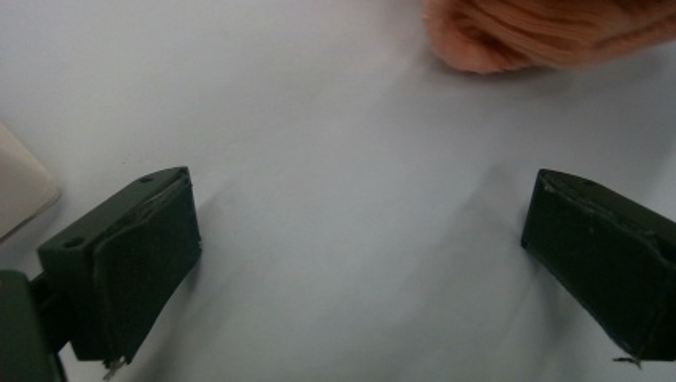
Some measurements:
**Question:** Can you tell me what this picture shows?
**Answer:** Two dark gripper fingers are held open over a plain pale surface, with part of a soft, orange-pink, fabric-like item at the top right and the corner of a whitish object at the left edge.

**Question:** What's the camera's distance to the surface at 415,121 (cm)? Reply in plain English.
**Answer:** The surface at 415,121 lies at roughly 11.5 centimeters from the camera.

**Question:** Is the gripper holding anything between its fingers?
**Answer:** No, the space between the fingers is empty.

**Question:** Report the depth value at the surface at 503,346. Report lengths in cm. Reply in plain English.
**Answer:** From the viewpoint of this photo, the surface at 503,346 is 8.9 centimeters away.

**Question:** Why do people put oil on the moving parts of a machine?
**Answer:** Oil reduces friction, so the parts move smoothly and wear out more slowly.

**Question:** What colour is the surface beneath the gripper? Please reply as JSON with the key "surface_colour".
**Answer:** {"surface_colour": "light grey"}

